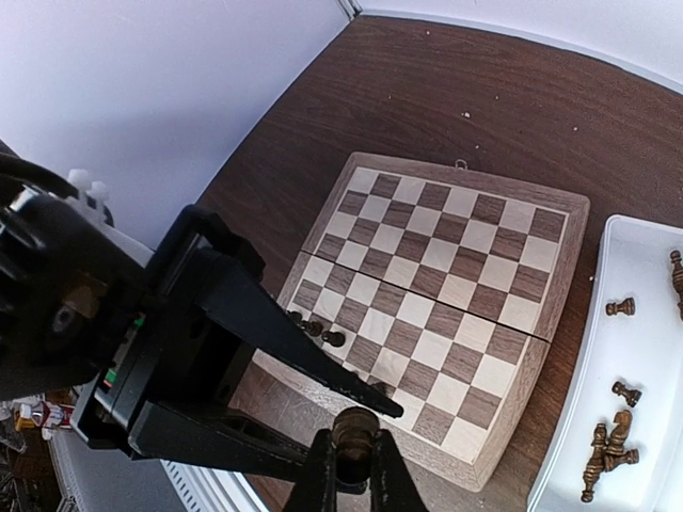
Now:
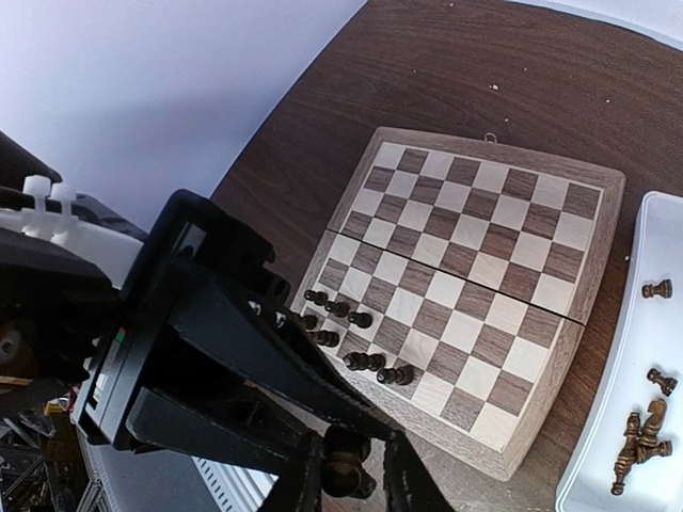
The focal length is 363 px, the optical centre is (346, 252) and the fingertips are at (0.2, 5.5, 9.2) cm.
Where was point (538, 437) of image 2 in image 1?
[507, 450]
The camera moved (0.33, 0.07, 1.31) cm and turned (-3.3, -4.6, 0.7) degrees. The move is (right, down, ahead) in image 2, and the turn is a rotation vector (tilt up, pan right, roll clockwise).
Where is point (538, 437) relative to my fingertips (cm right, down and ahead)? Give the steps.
Same point in image 1: (507, 450)
Lens distortion: too large to triangulate
Estimated depth ≈ 25.2 cm
Right of the camera ≈ 16.4 cm
Down from the camera ≈ 15.8 cm
From the fingertips = (right, down, depth) − fingertips = (16.4, 15.8, 25.2) − (0.2, 5.5, 9.2) = (16.2, 10.3, 16.0) cm
Between the fingers? no
